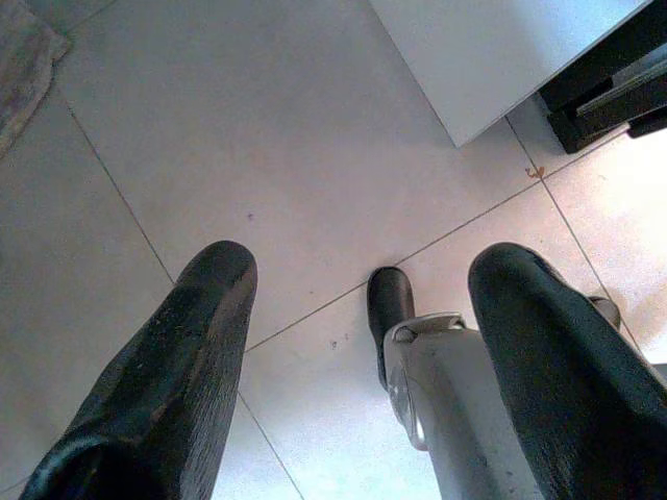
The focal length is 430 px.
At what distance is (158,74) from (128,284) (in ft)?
1.056

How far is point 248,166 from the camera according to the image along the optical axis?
0.633 meters

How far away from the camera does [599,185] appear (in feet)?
2.040

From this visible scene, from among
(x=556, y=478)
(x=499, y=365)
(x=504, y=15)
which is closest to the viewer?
(x=556, y=478)

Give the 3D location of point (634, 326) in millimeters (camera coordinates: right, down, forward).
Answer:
(443, 116, 630)

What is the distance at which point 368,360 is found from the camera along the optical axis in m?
0.633

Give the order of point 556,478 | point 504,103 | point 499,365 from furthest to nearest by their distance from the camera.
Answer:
point 504,103 → point 499,365 → point 556,478

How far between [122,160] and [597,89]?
0.686 m

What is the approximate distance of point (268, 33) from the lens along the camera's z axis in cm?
62.2

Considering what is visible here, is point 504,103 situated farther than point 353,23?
No

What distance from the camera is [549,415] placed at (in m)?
0.071

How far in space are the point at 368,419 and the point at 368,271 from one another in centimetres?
22.3

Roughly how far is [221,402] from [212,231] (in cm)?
59.1

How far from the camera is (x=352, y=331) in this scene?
0.633 m

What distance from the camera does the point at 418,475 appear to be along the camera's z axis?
25.05 inches

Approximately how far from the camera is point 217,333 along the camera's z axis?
7.0cm

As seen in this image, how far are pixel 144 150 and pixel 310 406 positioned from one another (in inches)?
18.22

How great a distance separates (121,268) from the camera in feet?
2.130

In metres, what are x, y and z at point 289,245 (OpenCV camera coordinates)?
(-0.072, -0.006, 0.637)

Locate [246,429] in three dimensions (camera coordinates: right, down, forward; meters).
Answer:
(-0.139, 0.278, 0.651)

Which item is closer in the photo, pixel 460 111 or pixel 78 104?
pixel 460 111

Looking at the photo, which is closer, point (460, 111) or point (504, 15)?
point (504, 15)

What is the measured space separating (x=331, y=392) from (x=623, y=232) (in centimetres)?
49.4
